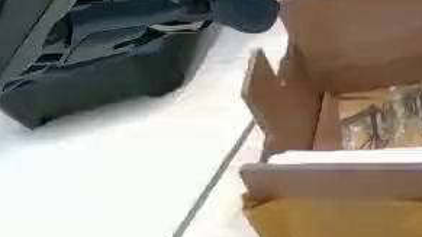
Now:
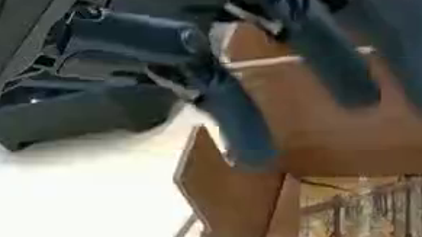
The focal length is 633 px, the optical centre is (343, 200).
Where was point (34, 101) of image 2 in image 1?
[55, 76]
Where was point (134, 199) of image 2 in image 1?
[166, 152]
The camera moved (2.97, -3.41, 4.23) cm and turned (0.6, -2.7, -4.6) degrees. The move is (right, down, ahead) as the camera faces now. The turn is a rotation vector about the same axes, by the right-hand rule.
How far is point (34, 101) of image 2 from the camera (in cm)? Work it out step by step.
In image 1: (55, 76)
Lens distortion: small
Corrected for the turn = (55, 76) rotated by (-0.6, 2.7, 4.6) degrees = (101, 64)
Disparity in x = 101 − 34 = 67 px
Pixels from centre = 101 − 343 = -242 px
Depth = (focal length × move right − pixels from centre × move ahead) ÷ disparity = (633 × 2.97 − (-242) × 4.23) ÷ 67 = (1880.01 − (-1023.66)) ÷ 67 = 2903.67 ÷ 67 = 43.3 cm
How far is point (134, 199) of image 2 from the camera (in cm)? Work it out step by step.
In image 1: (166, 152)
Lens distortion: small
Corrected for the turn = (166, 152) rotated by (-0.6, 2.7, 4.6) degrees = (202, 147)
Disparity in x = 202 − 134 = 68 px
Pixels from centre = 202 − 343 = -141 px
Depth = (focal length × move right − pixels from centre × move ahead) ÷ disparity = (633 × 2.97 − (-141) × 4.23) ÷ 68 = (1880.01 − (-596.43)) ÷ 68 = 2476.44 ÷ 68 = 36.4 cm
